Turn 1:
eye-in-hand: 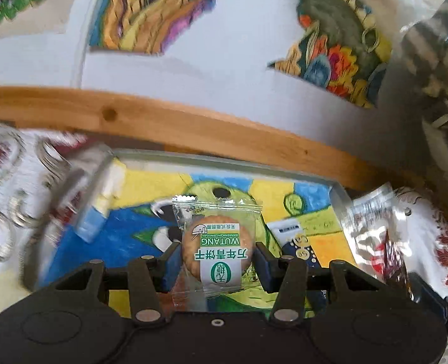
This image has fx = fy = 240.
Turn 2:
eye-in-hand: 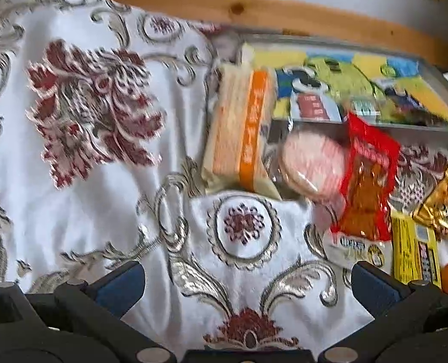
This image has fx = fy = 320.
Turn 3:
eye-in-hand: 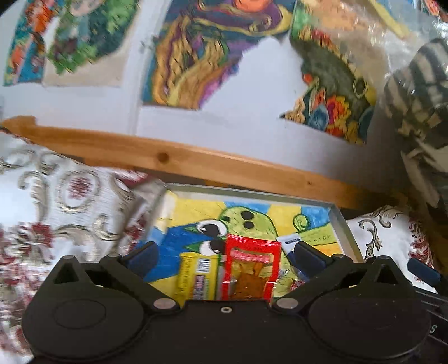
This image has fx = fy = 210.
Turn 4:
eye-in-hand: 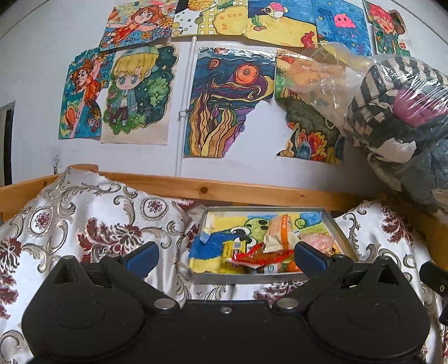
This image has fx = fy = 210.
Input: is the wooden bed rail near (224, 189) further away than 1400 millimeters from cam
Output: Nope
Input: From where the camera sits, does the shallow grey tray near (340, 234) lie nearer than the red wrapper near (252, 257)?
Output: Nope
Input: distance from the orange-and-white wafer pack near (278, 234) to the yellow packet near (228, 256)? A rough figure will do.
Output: 114 millimeters
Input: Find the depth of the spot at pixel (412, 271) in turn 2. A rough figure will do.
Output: 245 millimeters
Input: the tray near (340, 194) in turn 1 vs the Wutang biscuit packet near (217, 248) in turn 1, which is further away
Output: The tray
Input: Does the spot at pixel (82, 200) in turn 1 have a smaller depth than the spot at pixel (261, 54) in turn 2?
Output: Yep
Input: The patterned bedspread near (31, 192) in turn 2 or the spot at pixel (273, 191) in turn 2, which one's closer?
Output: The patterned bedspread near (31, 192) in turn 2
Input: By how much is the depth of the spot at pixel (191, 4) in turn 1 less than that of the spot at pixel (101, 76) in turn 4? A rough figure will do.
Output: 306 millimeters
